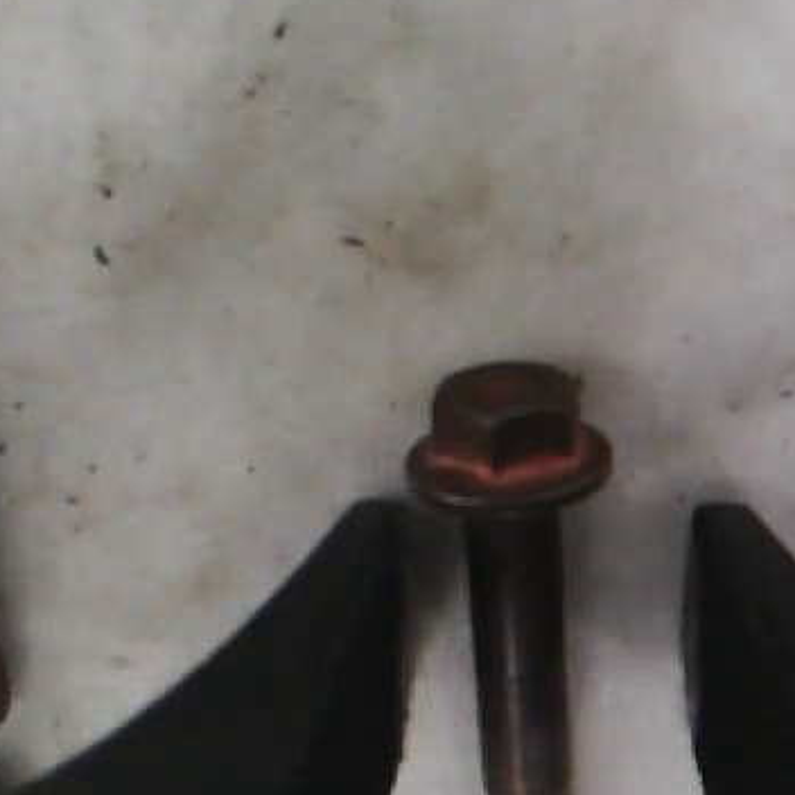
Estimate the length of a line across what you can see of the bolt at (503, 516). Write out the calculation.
Actual size ~ 4.4 cm
Opposite edges: (481, 756), (518, 362)
Apparent size = sqrt((518 - 481)**2 + (756 - 362)**2) = 396 px
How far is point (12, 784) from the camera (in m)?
0.066
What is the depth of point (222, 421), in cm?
12.0
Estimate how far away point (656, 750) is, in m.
0.128
